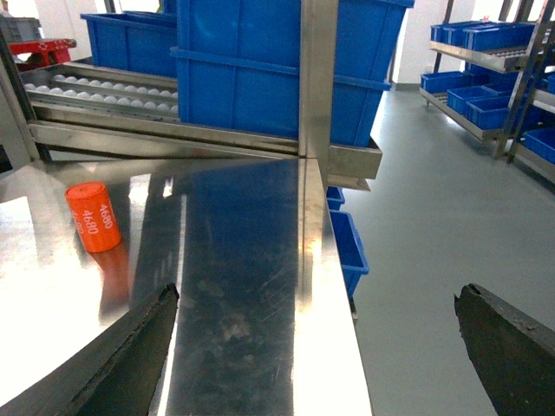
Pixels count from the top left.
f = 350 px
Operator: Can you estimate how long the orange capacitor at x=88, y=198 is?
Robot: About 9.1 cm
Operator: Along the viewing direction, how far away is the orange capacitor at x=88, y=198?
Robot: About 41.7 cm
